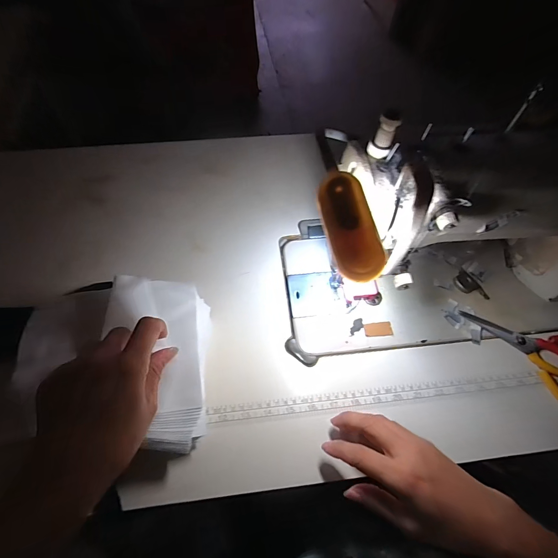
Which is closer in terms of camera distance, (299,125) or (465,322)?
(465,322)

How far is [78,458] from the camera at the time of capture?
0.220 m

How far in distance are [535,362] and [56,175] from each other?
2.416ft

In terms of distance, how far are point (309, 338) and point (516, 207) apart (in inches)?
9.98

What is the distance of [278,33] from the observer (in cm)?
216.5

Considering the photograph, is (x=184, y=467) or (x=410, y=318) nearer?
(x=184, y=467)

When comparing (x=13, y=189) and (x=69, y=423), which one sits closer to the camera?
(x=69, y=423)

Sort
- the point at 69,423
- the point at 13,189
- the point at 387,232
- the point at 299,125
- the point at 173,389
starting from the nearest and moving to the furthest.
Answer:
the point at 69,423 → the point at 387,232 → the point at 173,389 → the point at 13,189 → the point at 299,125

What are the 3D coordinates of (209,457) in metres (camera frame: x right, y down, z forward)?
(-0.075, 0.192, 0.348)

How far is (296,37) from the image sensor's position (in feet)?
7.228

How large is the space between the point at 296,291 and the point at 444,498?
265 millimetres

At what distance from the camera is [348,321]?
1.394 ft

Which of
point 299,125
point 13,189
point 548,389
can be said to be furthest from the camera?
point 299,125

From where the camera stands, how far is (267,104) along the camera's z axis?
1.880 m

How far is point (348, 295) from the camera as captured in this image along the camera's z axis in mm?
436

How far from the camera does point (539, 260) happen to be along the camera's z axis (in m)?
0.419

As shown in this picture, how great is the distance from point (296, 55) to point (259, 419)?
252.8 cm

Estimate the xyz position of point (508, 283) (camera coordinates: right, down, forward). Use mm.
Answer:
(321, 7, 454)

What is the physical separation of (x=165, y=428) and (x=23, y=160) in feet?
1.677

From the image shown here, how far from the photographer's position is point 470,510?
0.853 feet

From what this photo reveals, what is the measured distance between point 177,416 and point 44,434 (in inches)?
4.46

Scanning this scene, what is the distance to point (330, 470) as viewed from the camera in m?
0.342

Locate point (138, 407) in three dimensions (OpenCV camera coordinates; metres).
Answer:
(-0.105, 0.095, 0.241)
